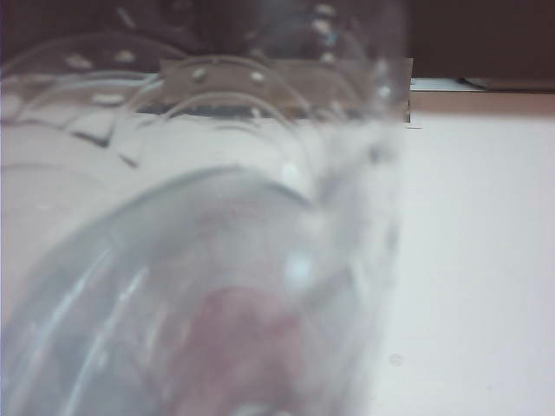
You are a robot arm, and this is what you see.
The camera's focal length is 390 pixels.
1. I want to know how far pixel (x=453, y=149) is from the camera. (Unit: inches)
15.7 inches
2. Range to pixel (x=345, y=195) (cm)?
33.7 centimeters
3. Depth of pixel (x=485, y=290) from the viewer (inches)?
8.9 inches
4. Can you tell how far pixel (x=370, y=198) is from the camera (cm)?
32.9 centimeters
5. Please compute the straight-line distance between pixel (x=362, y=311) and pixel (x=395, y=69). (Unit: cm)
41.1 centimeters
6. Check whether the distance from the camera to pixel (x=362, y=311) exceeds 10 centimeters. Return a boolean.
true
